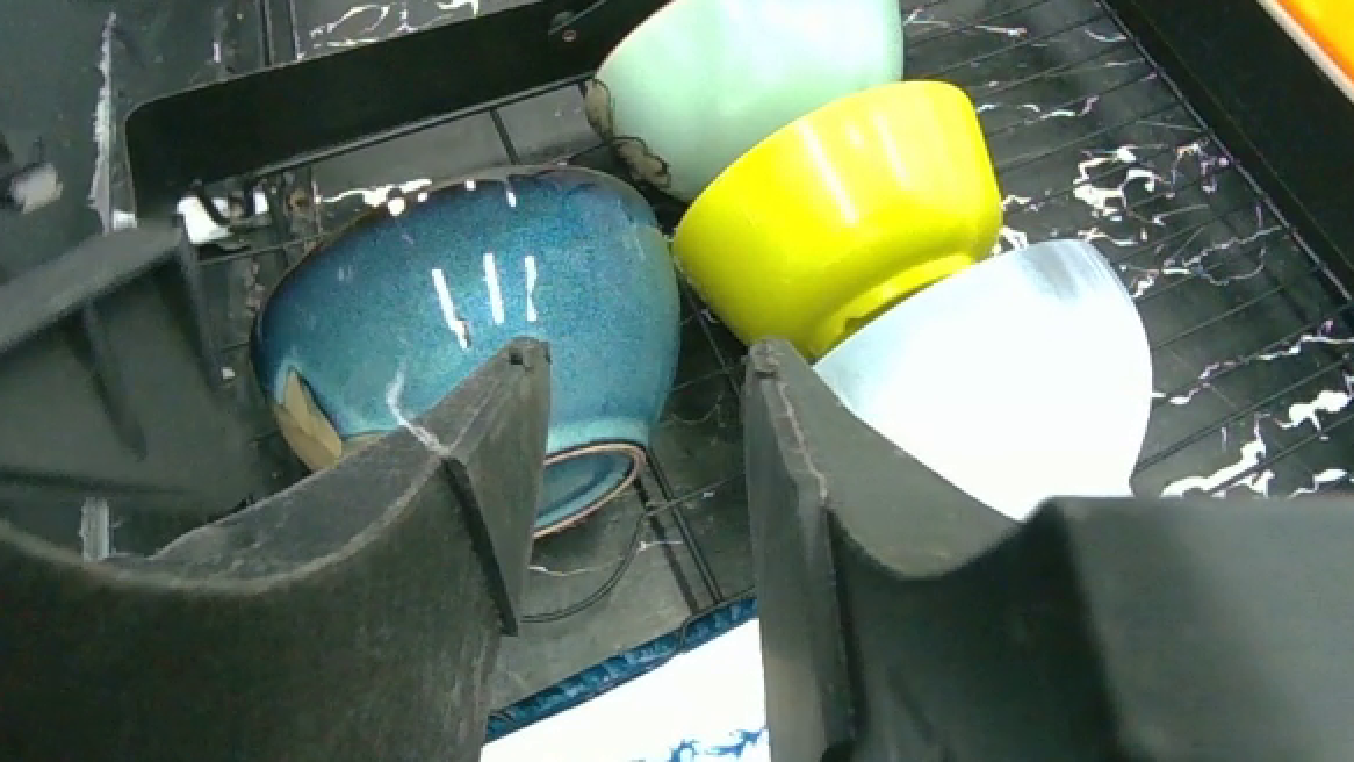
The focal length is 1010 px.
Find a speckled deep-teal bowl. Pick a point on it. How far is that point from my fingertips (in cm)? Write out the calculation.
Where the fingertips would meet: pixel (640, 357), depth ≈ 14.9 cm
Speckled deep-teal bowl: pixel (498, 256), depth ≈ 24.7 cm
Ahead = object depth - fingertip depth = 24.7 - 14.9 = 9.8 cm
Right of the fingertips ≈ -4.0 cm
Down from the fingertips ≈ -1.3 cm
Straight-line distance = √(ahead² + right² + down²) = √(9.8² + (-4.0)² + (-1.3)²) = 10.7 cm
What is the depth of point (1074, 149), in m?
0.44
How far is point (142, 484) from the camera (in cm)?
21.7
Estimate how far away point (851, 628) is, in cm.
6.3
